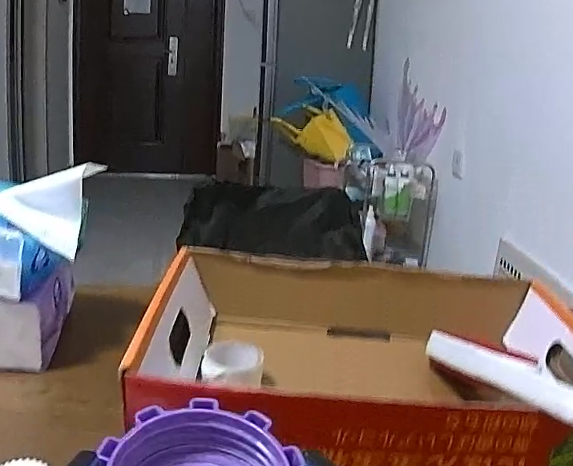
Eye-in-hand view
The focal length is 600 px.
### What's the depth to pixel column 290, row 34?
9.7ft

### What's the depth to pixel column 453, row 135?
6.5ft

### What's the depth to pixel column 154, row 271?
9.0ft

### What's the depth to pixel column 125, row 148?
15.6ft

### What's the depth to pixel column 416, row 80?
7.9ft

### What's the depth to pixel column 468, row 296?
1.8ft

